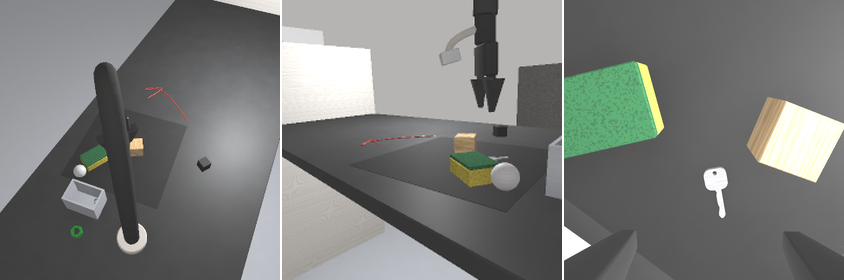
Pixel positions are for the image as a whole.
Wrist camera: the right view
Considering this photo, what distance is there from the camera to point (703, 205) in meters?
0.225

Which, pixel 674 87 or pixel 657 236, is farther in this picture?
pixel 657 236

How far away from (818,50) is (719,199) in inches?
6.09

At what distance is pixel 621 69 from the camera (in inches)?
6.33

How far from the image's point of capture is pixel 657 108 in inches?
7.64

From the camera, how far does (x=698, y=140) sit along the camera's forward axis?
8.25 inches

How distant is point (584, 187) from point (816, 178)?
0.202m

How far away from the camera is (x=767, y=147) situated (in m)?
0.163

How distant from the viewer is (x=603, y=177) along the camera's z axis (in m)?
0.218

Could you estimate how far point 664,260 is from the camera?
0.240 metres

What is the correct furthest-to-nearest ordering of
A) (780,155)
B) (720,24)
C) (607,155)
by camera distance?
(607,155), (720,24), (780,155)

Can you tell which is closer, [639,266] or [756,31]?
[756,31]

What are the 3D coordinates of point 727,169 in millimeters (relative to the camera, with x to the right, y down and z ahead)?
(22, 27, 216)

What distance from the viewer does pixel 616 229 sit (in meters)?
0.231

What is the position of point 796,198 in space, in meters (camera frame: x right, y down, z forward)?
(0.089, 0.057, 0.224)

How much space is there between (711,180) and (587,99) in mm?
122

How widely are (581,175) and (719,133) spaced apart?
0.440 feet
